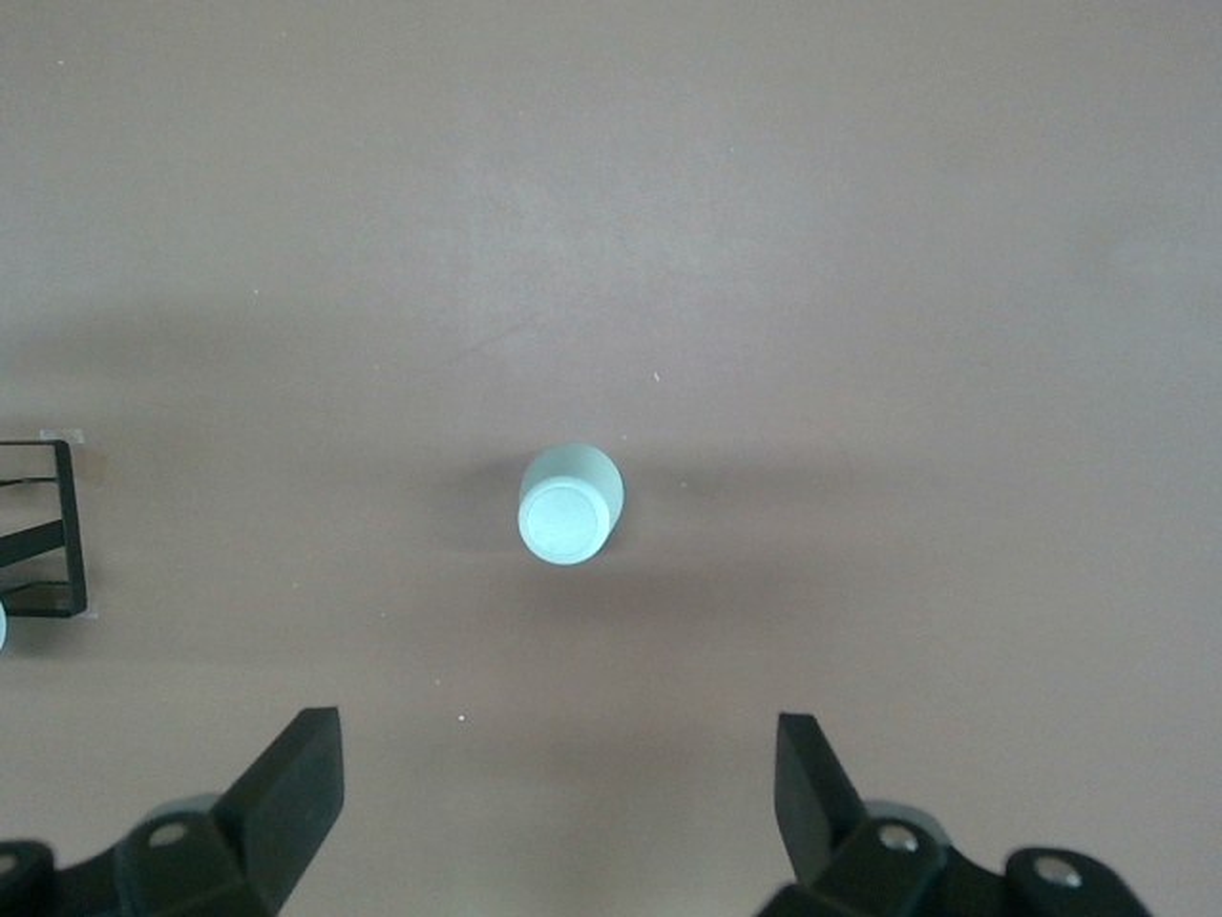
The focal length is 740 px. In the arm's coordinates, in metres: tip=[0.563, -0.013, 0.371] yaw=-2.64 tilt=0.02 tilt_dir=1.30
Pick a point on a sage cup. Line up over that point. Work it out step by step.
Sage cup: pixel (568, 503)
Going straight down, the gripper lands at: (600, 496)
Gap right in the image ≈ -0.020 m
Gap up in the image ≈ -0.003 m
Image right, in the arm's axes = (cos(yaw), sin(yaw)) = (cos(-2.64), sin(-2.64)) = (-0.877, -0.481)
Image up, in the arm's axes = (-sin(yaw), cos(yaw)) = (0.481, -0.877)
Move = gap right * image right + gap up * image up = -0.020 * (-0.877, -0.481) + (-0.003) * (0.481, -0.877) = (0.016, 0.012) m
New position = tip + move = (0.563, -0.013) + (0.016, 0.012) = (0.579, -0.001) m
Length of the move = sqrt(0.016^2 + 0.012^2) = 0.02000 m
Lined up before the move (within 0.02 m)? 0.02000 >= 0.02, so no
